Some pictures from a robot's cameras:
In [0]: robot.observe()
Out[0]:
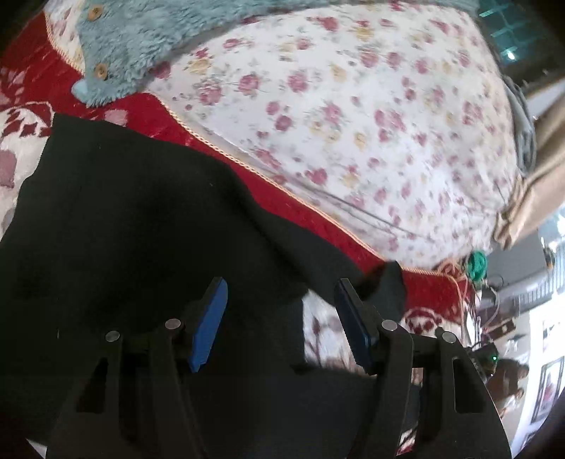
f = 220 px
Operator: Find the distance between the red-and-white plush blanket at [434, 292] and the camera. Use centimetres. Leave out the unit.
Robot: 43.8
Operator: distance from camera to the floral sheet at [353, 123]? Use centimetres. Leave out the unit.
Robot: 27.0
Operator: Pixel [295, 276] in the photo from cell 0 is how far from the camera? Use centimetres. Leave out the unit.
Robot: 20.7
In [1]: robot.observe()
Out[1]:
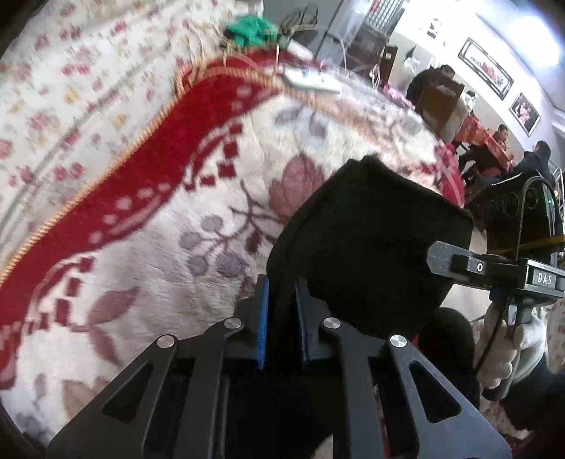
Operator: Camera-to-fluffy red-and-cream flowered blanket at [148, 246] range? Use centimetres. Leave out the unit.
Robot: 18.8
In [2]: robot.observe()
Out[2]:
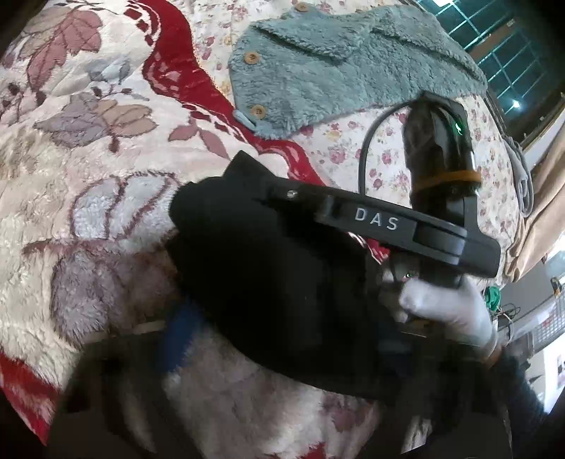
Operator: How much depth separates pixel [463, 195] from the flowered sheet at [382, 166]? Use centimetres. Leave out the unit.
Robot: 31.1
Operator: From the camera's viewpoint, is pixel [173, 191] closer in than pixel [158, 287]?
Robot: no
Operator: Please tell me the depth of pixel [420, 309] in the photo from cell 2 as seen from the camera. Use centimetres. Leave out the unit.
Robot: 8.8
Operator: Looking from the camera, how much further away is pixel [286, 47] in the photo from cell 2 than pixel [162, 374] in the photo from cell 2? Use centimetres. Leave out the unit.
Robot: 23.1
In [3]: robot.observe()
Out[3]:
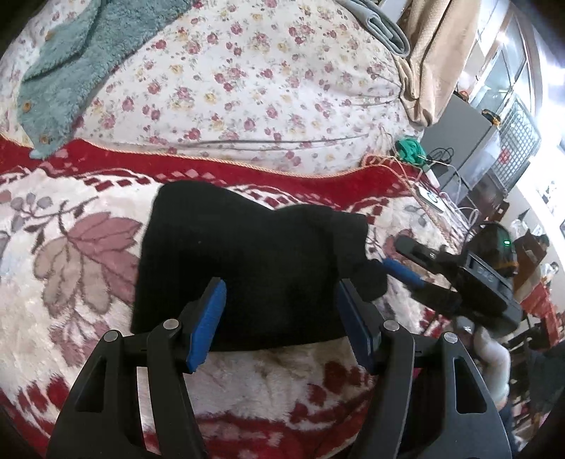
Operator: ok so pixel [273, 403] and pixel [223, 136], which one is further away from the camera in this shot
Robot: pixel [223, 136]
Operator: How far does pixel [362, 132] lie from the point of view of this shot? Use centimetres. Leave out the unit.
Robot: 55.2
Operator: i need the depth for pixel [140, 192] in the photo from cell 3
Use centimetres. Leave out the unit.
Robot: 25.6
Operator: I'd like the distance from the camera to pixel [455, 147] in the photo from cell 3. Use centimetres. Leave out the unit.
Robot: 73.2
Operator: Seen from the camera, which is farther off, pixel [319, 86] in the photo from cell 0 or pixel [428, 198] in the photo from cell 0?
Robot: pixel [428, 198] in the photo from cell 0
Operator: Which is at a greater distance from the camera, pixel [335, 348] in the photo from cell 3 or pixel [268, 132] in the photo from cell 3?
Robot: pixel [268, 132] in the photo from cell 3
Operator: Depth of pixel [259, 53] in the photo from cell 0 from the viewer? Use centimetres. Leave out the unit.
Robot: 19.9
